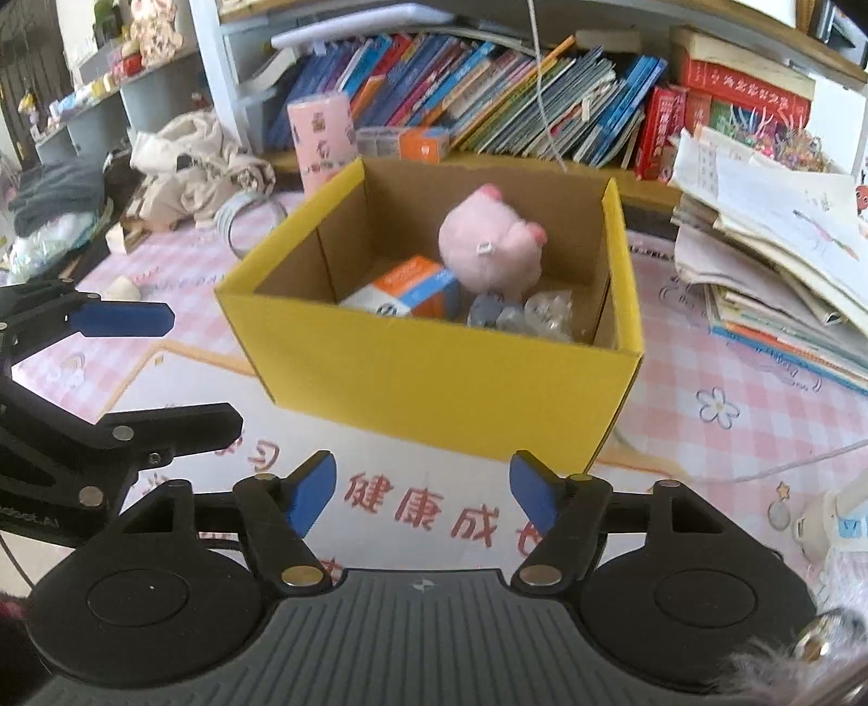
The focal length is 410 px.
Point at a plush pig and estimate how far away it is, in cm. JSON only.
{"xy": [492, 251], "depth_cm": 27.2}
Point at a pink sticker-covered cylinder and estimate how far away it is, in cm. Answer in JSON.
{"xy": [320, 121], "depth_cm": 42.5}
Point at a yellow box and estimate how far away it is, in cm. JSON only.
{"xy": [438, 383], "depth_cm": 21.8}
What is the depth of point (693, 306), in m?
0.35
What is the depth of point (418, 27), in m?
0.42
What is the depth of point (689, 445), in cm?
25.0
